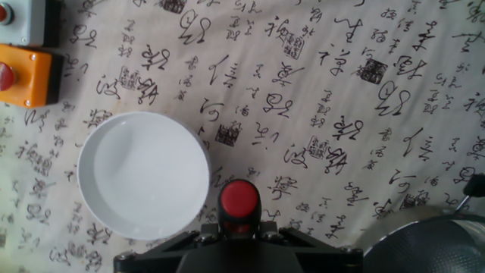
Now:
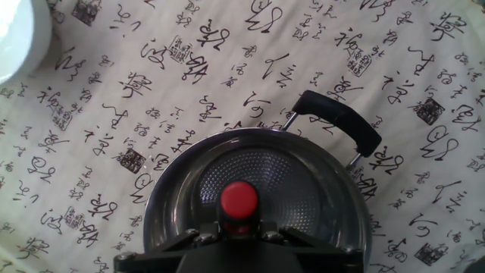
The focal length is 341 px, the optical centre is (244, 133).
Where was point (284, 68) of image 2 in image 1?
[421, 142]
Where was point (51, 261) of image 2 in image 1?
out of view
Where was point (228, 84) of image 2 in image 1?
[369, 167]
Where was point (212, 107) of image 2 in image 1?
[358, 191]
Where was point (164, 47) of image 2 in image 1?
[303, 149]
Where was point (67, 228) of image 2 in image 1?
out of view
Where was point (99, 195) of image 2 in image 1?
out of view
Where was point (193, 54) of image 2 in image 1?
[331, 148]
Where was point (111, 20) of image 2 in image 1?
[251, 137]
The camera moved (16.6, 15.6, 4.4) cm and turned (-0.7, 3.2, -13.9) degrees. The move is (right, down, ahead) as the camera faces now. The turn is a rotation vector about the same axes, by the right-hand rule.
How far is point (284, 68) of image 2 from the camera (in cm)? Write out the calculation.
Match in image 1: (421, 142)
Lens distortion: small
With the camera's turn undone = (421, 142) rotated by (0.7, -3.2, 13.9) degrees = (391, 177)
Disparity in y = 177 - 68 = 109 px
Pixels from centre = 177 - 133 = 44 px
Depth = (focal length * move down - pixels from centre * move ahead) / disparity = (341 * 15.6 - 44 * 4.4) / 109 = (5319.6 - 193.6) / 109 = 5126 / 109 = 47.0 cm
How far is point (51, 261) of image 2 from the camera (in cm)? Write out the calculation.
Match in image 1: out of view, so can't triangulate
Estimated depth: about 54.5 cm
